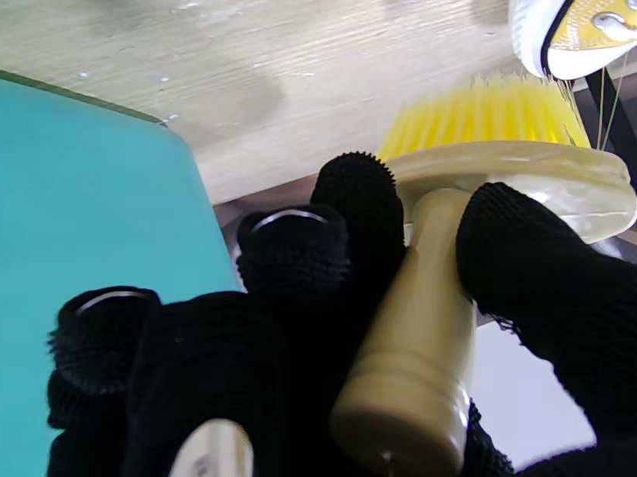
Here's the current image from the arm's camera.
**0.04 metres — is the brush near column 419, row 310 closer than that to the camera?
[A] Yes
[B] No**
B

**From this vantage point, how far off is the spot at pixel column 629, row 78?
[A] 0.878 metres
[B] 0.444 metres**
B

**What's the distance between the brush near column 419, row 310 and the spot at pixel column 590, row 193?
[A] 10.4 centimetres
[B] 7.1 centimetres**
B

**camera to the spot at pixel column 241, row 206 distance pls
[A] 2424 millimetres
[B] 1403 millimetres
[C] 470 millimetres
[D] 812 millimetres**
C

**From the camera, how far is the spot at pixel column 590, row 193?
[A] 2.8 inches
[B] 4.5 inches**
B

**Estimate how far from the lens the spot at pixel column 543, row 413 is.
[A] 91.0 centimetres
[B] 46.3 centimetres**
B

